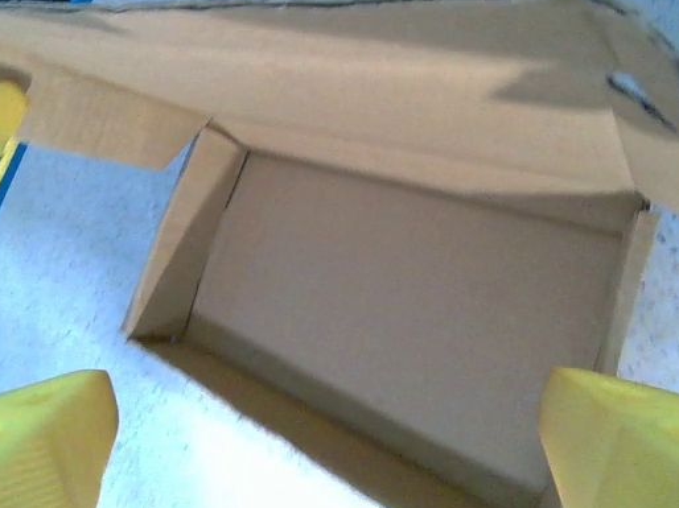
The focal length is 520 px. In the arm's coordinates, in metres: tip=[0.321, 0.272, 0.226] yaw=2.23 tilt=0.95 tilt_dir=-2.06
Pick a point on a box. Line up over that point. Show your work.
Box: at (410, 305)
Going straight down, the gripper lands at: (529, 401)
Gap right in the image: about -0.060 m
Gap up in the image: about 0.055 m
Image right, in the arm's axes = (cos(yaw), sin(yaw)) = (cos(2.23), sin(2.23)) = (-0.612, 0.790)
Image up, in the arm's axes = (-sin(yaw), cos(yaw)) = (-0.790, -0.612)
Move = gap right * image right + gap up * image up = -0.060 * (-0.612, 0.790) + 0.055 * (-0.790, -0.612) = (-0.007, -0.081) m
Target = tip + move = (0.321, 0.272) + (-0.007, -0.081) = (0.314, 0.191) m
Distance to move = sqrt((-0.007)^2 + (-0.081)^2) = 0.081 m
Lined up to begin with (within 0.02 m)? 0.081 >= 0.02, so no
